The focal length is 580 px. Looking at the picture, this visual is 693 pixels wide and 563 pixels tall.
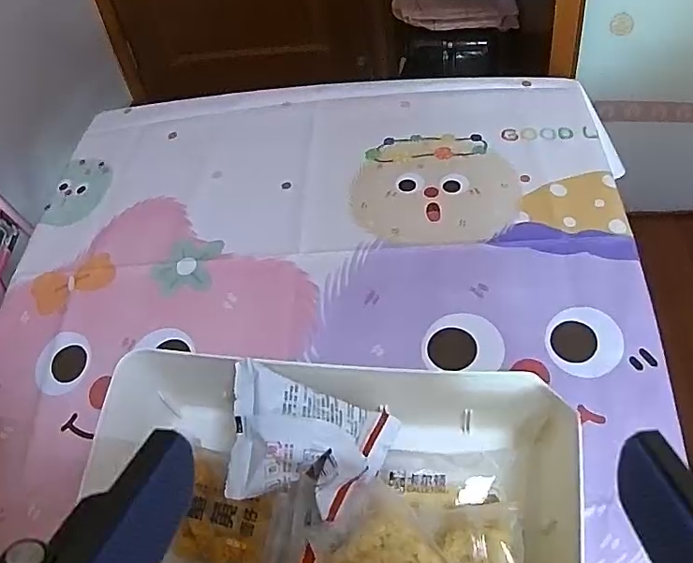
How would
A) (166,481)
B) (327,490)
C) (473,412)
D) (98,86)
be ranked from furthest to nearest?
(98,86), (473,412), (327,490), (166,481)

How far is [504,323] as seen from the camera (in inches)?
17.95

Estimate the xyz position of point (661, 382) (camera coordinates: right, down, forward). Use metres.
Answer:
(0.247, 0.081, 0.399)

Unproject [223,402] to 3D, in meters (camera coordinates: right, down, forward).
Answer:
(-0.094, 0.091, 0.422)

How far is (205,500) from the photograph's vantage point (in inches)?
14.09

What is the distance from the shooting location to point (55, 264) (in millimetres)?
578

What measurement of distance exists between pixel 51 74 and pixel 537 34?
124.4 cm

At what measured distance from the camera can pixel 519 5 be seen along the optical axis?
1131mm

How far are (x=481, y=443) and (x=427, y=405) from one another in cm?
5.6

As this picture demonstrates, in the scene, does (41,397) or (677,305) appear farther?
(677,305)

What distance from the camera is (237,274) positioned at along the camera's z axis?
0.528 m

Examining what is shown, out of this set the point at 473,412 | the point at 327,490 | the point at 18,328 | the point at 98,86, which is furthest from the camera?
the point at 98,86

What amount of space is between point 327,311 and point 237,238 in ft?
0.429

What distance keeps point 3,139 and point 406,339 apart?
1.222m

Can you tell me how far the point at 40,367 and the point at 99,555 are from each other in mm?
496

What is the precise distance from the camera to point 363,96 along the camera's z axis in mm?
667

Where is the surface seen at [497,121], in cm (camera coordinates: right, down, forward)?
(16.7, -18.0, 60.8)

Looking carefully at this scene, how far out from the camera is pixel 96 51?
1.559 metres

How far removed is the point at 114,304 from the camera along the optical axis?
1.741 feet

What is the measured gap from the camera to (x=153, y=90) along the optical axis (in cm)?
179.7

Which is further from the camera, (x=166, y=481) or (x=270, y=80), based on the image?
(x=270, y=80)

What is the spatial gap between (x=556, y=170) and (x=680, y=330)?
2.704 ft

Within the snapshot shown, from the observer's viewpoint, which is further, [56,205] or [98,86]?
[98,86]
